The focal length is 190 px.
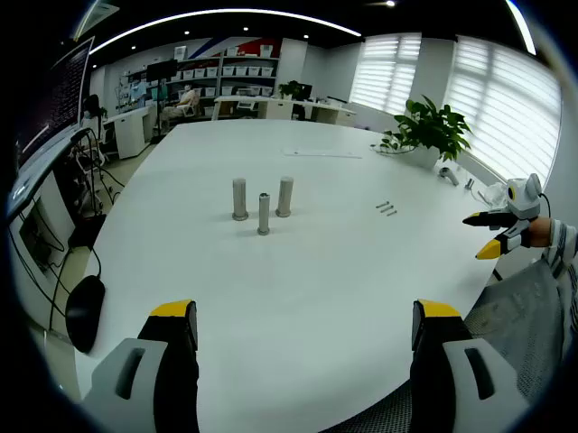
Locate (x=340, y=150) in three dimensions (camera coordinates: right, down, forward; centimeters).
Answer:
(15.2, -26.9, 69.0)

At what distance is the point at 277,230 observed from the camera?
27.8cm

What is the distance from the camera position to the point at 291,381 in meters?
0.127

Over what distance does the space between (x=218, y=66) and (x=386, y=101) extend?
3.815m

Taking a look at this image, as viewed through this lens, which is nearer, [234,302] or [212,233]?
[234,302]

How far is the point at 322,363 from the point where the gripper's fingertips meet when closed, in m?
0.088

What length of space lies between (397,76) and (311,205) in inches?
155.38

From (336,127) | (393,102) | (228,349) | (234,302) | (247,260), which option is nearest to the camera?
(228,349)

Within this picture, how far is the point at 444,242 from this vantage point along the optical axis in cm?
36.5

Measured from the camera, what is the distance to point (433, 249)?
0.332 metres

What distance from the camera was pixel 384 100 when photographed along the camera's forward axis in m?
3.016

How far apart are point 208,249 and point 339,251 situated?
181 mm

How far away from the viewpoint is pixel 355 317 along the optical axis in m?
0.194

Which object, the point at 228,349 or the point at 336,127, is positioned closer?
the point at 228,349

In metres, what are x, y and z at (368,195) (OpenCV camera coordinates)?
(0.163, -0.060, 0.440)

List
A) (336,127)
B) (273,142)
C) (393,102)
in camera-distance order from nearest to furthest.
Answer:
1. (273,142)
2. (336,127)
3. (393,102)

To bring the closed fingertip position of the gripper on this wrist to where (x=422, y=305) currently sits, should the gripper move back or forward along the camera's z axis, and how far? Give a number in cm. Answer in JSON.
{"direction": "back", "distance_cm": 3.0}

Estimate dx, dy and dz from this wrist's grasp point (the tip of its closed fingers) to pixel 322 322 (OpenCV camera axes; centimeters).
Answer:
(1.9, 5.1, 6.7)

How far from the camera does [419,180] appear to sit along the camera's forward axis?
68.3cm

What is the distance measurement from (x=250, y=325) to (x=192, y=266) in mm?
98

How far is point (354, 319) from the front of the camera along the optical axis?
191mm

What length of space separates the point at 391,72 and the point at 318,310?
430.7 centimetres

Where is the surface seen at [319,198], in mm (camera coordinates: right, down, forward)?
(35, -44, 374)

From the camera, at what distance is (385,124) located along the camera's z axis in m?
3.043

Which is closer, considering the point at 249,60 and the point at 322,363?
the point at 322,363

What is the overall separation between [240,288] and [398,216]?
361 millimetres

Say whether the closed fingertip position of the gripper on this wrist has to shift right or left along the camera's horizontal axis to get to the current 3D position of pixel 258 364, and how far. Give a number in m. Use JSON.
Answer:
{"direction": "left", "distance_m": 0.042}
